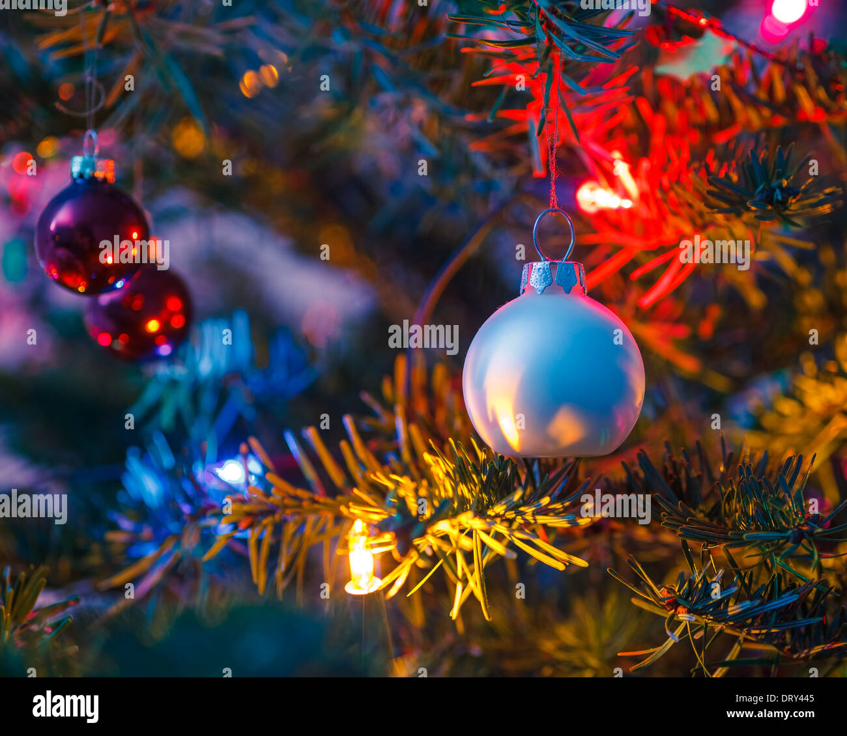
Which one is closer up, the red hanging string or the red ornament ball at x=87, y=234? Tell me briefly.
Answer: The red hanging string is closer to the camera.
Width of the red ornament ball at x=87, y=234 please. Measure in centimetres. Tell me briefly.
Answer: Around 2.8 cm across.
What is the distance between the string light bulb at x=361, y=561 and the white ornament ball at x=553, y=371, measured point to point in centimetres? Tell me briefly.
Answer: Roughly 6.8 cm in a straight line.
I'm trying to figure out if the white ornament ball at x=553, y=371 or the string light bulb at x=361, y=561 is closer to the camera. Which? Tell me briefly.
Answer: Closer: the white ornament ball
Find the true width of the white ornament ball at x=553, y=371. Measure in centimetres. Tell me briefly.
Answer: Just about 3.8 cm.
